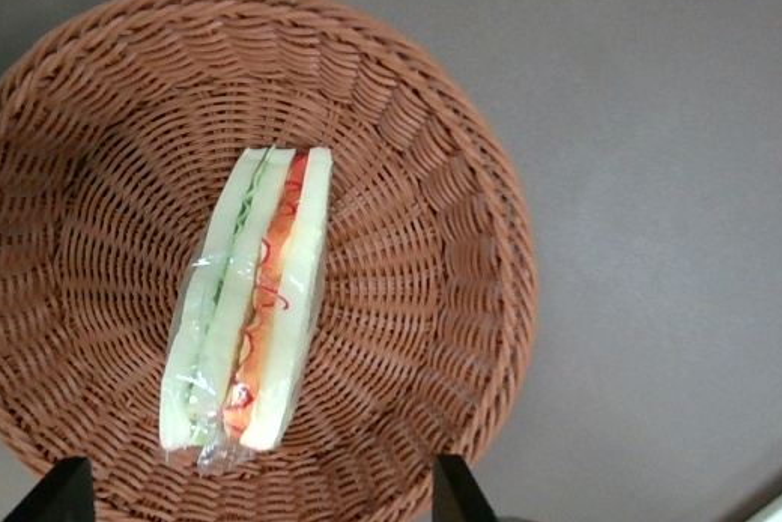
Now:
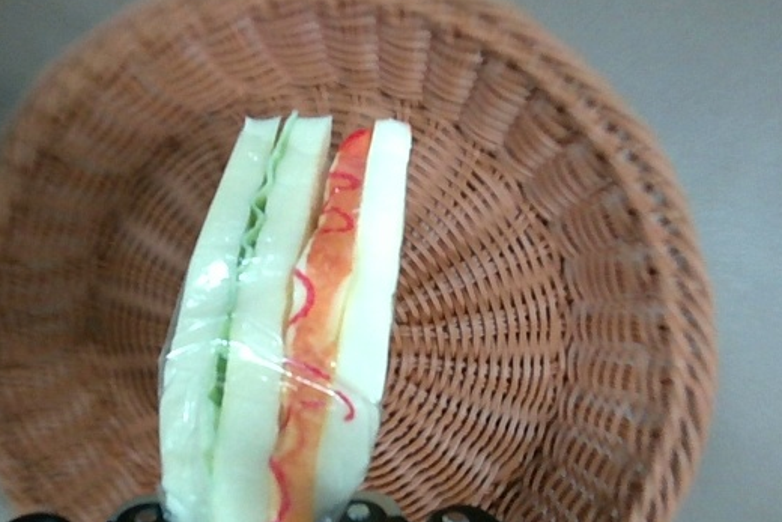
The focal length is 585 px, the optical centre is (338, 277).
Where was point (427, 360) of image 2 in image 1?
[330, 308]
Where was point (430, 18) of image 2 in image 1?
[360, 48]
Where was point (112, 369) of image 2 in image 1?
[69, 290]
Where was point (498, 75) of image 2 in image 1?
[406, 98]
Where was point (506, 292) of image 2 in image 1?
[397, 262]
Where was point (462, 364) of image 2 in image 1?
[357, 315]
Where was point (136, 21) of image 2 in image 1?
[128, 10]
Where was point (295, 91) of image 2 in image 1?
[251, 80]
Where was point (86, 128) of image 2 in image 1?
[74, 88]
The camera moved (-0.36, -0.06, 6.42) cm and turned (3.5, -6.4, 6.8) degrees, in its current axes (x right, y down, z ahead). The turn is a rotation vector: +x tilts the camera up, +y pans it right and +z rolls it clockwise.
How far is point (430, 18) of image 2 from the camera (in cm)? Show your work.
In image 1: (360, 48)
Lens distortion: small
With the camera's turn undone = (360, 48) rotated by (-3.5, 6.4, -6.8) degrees = (400, 82)
Disparity in y = 82 − 18 = 64 px
Pixels from centre = 82 − 277 = -195 px
Depth = (focal length × move down − pixels from centre × move ahead) ÷ disparity = (585 × (-0.06) − (-195) × 6.42) ÷ 64 = (-35.1 − (-1251.9)) ÷ 64 = 1216.8 ÷ 64 = 19.0 cm
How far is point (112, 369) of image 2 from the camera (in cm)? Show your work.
In image 1: (69, 290)
Lens distortion: small
With the camera's turn undone = (69, 290) rotated by (-3.5, 6.4, -6.8) degrees = (149, 351)
Disparity in x = 149 − 112 = 37 px
Pixels from centre = 149 − 338 = -189 px
Depth = (focal length × move right − pixels from centre × move ahead) ÷ disparity = (585 × (-0.36) − (-189) × 6.42) ÷ 37 = (-210.6 − (-1213.38)) ÷ 37 = 1002.78 ÷ 37 = 27.1 cm
